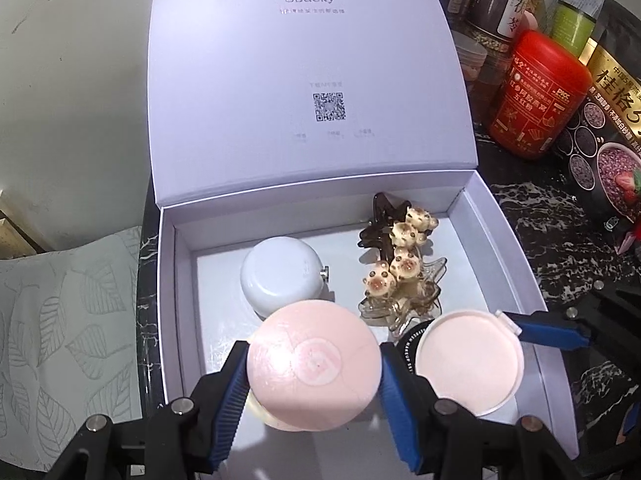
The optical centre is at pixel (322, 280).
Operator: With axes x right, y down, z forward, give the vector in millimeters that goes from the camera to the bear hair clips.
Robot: [50, -3, 172]
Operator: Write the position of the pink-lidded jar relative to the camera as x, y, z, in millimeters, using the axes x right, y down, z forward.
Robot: [-1, 37, 104]
